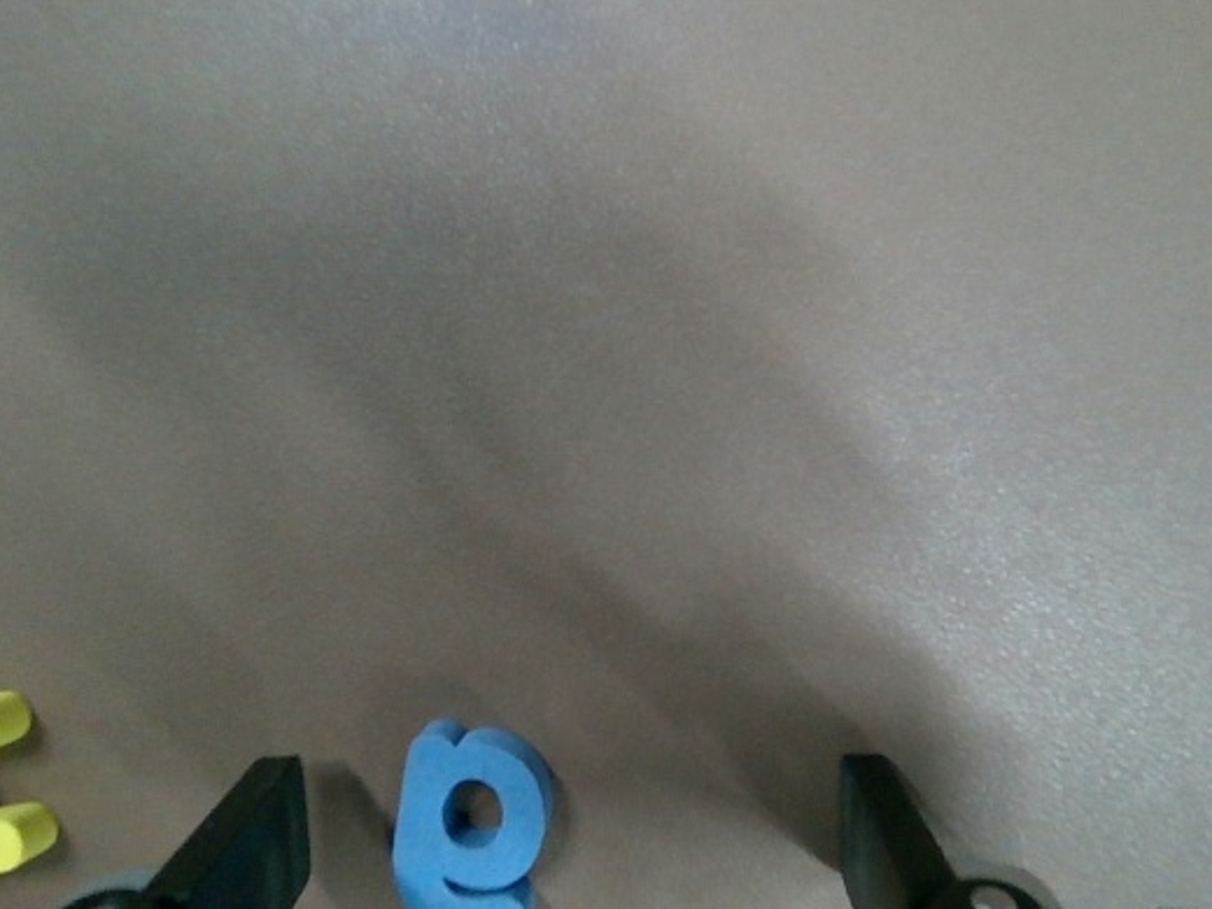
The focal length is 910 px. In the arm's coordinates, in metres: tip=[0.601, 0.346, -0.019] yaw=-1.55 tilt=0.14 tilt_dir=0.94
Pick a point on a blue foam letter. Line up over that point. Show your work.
Blue foam letter: pixel (457, 870)
Going straight down, the gripper lands at: (572, 765)
Error right in the picture ≈ -0.014 m
Error up in the picture ≈ -0.009 m
Picture right, in the arm's axes = (cos(yaw), sin(yaw)) = (cos(-1.55), sin(-1.55)) = (0.021, -1.000)
Picture up, in the arm's axes = (-sin(yaw), cos(yaw)) = (1.000, 0.021)
Move = error right × picture right + error up × picture up = -0.014 × (0.021, -1.000) + (-0.009) × (1.000, 0.021) = (-0.009, 0.014) m
Goal = tip + move = (0.601, 0.346) + (-0.009, 0.014) = (0.592, 0.360) m
Distance to move = √((-0.009)² + 0.014²) = 0.017 m
Lined up before moving (within 0.02 m)? 0.017 < 0.02, so yes
